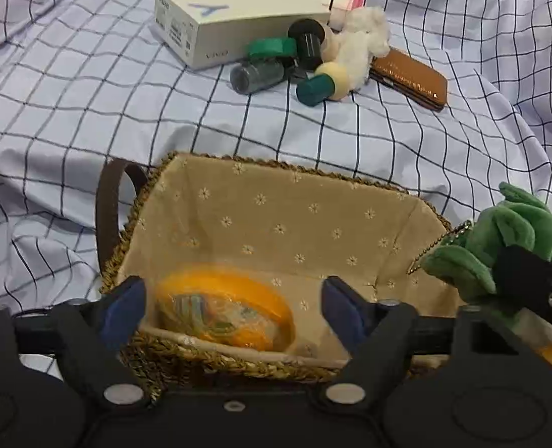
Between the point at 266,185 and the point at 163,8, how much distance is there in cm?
21.4

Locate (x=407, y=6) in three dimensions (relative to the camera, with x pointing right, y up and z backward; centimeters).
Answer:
(22.1, 34.1, -50.4)

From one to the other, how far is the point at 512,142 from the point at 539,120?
0.243ft

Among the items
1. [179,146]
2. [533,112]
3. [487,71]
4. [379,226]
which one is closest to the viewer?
[179,146]

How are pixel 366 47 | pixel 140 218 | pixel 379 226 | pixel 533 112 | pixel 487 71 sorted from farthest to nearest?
1. pixel 487 71
2. pixel 533 112
3. pixel 366 47
4. pixel 379 226
5. pixel 140 218

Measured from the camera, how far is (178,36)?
1.056ft

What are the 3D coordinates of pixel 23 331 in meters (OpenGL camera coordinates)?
(-0.063, -0.029, -0.078)

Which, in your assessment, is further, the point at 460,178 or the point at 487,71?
the point at 487,71

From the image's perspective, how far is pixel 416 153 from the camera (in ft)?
1.12

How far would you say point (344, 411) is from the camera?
0.192ft

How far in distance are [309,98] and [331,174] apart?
2.97 inches

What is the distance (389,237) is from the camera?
0.33 metres

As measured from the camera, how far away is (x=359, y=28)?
14.40 inches

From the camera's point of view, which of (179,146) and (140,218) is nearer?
(140,218)

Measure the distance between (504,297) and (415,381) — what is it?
0.09 m

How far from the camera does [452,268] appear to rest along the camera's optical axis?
155 millimetres

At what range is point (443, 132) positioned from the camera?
361 mm

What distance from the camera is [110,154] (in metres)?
0.27

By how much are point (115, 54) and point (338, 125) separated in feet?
0.75

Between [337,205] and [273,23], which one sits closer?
[337,205]

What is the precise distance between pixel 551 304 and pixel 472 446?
8.4 cm

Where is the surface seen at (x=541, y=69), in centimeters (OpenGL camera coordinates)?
(37.2, 19.9, -39.0)

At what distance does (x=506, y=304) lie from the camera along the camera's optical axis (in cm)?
12.8
